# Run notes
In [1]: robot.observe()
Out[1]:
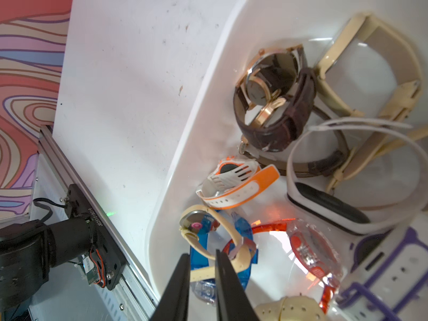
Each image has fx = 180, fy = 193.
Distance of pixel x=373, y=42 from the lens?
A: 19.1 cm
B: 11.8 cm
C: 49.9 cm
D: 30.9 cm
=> B
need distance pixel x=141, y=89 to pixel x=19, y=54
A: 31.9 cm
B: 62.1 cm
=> A
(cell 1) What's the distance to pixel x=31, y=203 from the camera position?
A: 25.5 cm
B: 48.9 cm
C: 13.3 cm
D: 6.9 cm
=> B
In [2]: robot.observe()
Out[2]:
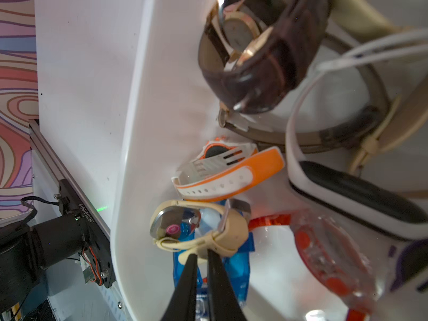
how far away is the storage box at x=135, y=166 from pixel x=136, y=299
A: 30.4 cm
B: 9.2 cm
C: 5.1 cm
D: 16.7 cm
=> B
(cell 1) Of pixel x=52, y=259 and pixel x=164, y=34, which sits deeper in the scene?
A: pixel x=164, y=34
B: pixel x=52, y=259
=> B
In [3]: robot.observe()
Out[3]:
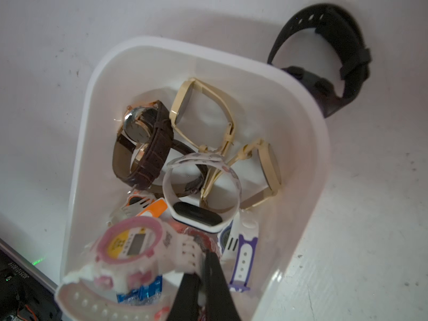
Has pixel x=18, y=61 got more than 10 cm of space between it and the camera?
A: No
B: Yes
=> B
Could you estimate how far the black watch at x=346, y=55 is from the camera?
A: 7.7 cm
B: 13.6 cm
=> B
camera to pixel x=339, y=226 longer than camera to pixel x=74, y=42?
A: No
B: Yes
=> A
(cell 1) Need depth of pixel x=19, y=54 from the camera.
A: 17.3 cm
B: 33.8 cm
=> B
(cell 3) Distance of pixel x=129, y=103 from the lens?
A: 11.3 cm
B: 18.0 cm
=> B
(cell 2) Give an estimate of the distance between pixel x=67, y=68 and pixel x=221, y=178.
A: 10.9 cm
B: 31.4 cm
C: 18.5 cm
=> B
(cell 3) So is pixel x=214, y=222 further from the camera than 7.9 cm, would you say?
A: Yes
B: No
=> A
